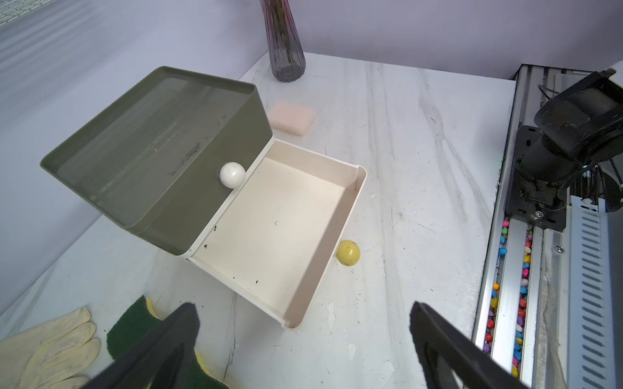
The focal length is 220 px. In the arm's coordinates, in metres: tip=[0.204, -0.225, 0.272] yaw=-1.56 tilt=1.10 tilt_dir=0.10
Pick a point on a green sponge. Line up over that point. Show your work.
Green sponge: pixel (139, 320)
Where the gripper would land: (339, 346)
Gap right in the picture ≈ -0.305 m
Gap up in the picture ≈ 0.032 m
Picture right, in the arm's axes = (cos(yaw), sin(yaw)) = (cos(-1.56), sin(-1.56)) = (0.011, -1.000)
Picture up, in the arm's axes = (-sin(yaw), cos(yaw)) = (1.000, 0.011)
Move = gap right × picture right + gap up × picture up = -0.305 × (0.011, -1.000) + 0.032 × (1.000, 0.011) = (0.029, 0.305) m
Target = tip + move = (0.204, -0.225) + (0.029, 0.305) = (0.233, 0.080) m
Length of the move = √(0.029² + 0.305²) = 0.306 m
Lined up before moving (within 0.02 m)? 0.306 ≥ 0.02, so no
